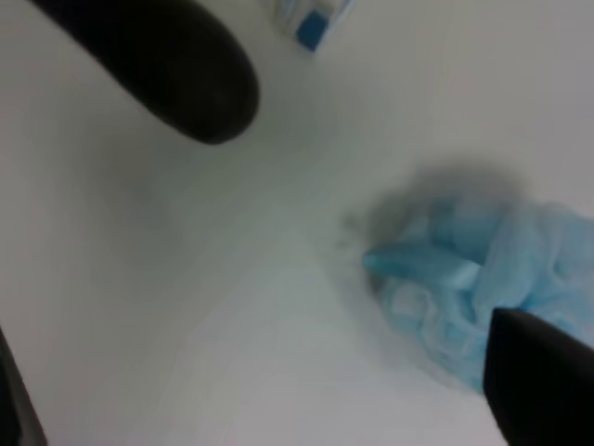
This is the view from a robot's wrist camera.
Taking depth into account, what's the distance between the point at column 484, row 160 and the point at column 364, row 186? Report lengths in centimeters.
=> 10.2cm
Tell me the distance from the viewpoint to the point at column 451, row 43. Report lengths in centimeters.
=> 46.3cm
Which is nearer to us in this shot, the point at column 17, row 386 or the point at column 271, row 164?
=> the point at column 17, row 386
